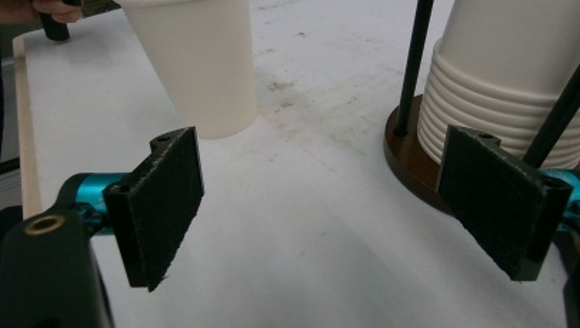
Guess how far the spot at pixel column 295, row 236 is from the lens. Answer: 146 mm
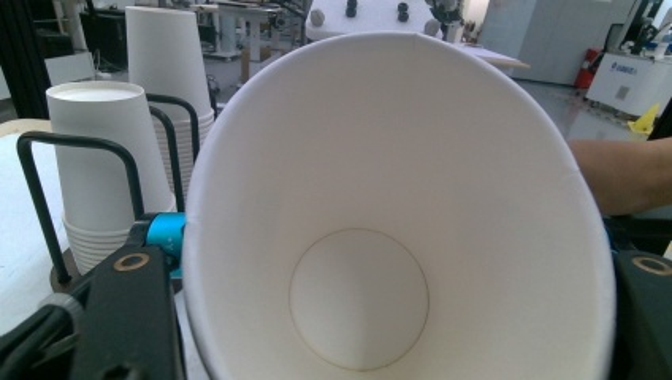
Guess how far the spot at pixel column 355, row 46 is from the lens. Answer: 87 mm
